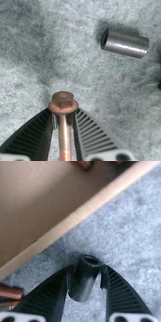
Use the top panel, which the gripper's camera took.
Q1. Across, is the loose grey metal cylindrical sleeve at (124, 42) bigger than 0.03 m?
A1. no

Q2. How long is the loose grey metal cylindrical sleeve at (124, 42) from one end to the other (m)? No need to be exact.
A2. That's around 0.04 m.

Q3. i need the depth for the loose grey metal cylindrical sleeve at (124, 42)
Report lengths in m. No need to be exact.
A3. It's about 0.13 m away.

